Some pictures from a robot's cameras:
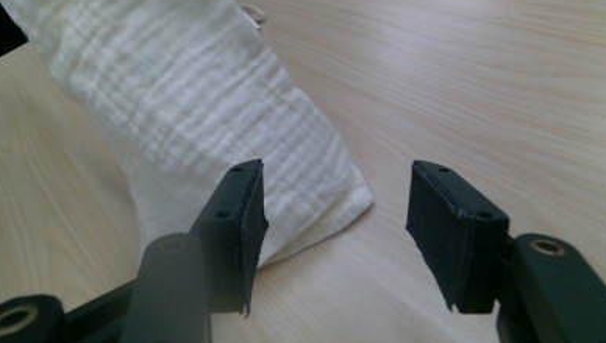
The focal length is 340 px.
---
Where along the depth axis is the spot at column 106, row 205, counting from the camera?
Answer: It's about 23.1 cm away.
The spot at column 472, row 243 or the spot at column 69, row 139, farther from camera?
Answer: The spot at column 69, row 139 is farther.
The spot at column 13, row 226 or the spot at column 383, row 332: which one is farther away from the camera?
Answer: The spot at column 13, row 226 sits farther back.
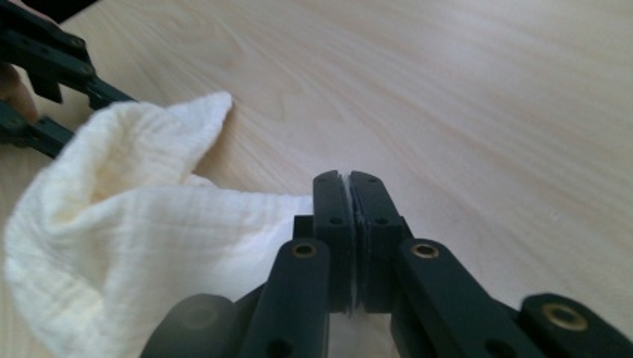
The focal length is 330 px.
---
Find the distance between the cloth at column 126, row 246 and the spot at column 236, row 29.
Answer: It comes to 21.5 cm.
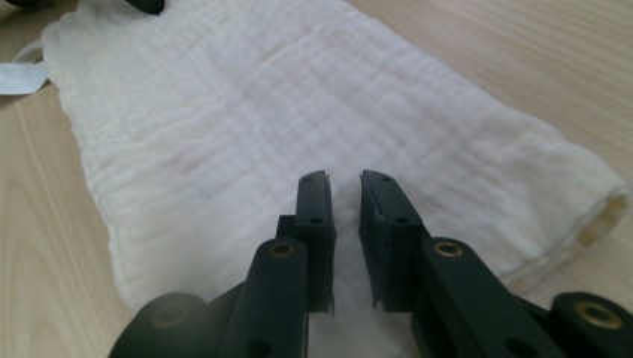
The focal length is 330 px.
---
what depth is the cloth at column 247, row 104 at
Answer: Close to 15.0 cm.
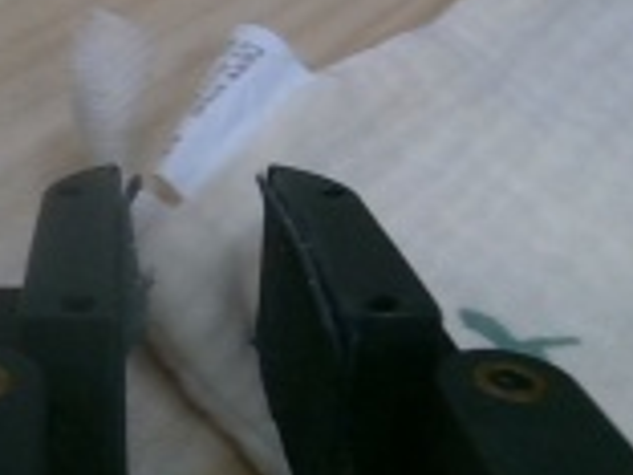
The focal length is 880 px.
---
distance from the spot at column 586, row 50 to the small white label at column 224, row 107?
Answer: Roughly 7.9 cm.
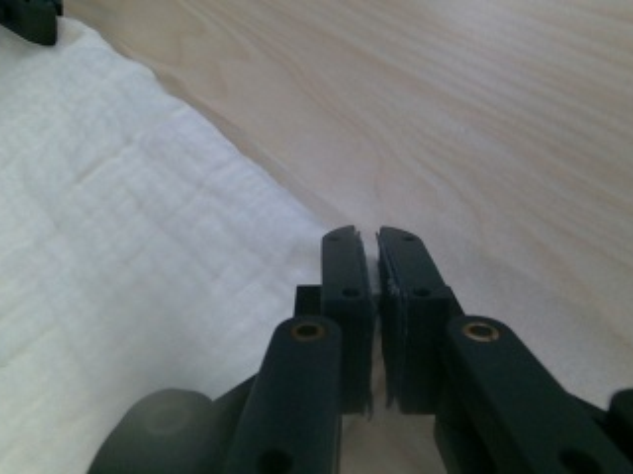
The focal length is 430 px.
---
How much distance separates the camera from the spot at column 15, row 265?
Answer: Close to 16.6 cm.
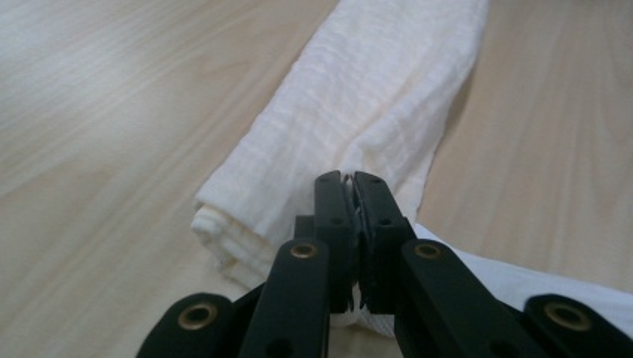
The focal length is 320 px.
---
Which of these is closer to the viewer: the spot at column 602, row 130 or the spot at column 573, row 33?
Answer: Pretty sure it's the spot at column 602, row 130.
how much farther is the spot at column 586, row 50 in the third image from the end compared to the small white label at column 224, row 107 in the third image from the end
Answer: Depth difference is 5.1 cm.
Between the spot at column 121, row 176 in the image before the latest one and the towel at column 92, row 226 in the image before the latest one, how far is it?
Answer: Looks like 2.2 cm.
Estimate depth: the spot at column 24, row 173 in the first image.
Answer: The camera is 27.7 cm from the spot at column 24, row 173 in the first image.
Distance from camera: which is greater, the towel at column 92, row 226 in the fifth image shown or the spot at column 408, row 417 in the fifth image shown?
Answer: I'd go with the towel at column 92, row 226 in the fifth image shown.
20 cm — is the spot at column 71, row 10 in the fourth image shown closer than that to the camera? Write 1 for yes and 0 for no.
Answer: 1
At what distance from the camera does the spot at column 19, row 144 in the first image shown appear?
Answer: 30.7 cm or so.
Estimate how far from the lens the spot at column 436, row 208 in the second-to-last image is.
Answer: It's about 13.1 cm away.
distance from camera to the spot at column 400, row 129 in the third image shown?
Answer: Approximately 11.2 cm.
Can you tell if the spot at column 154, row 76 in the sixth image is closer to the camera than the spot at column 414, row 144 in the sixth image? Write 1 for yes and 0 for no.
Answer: 0
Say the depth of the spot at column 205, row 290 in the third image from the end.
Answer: Its depth is about 10.1 cm.
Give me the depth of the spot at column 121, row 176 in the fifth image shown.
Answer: Approximately 17.0 cm.
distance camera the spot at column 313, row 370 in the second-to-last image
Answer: That's 6.1 cm.
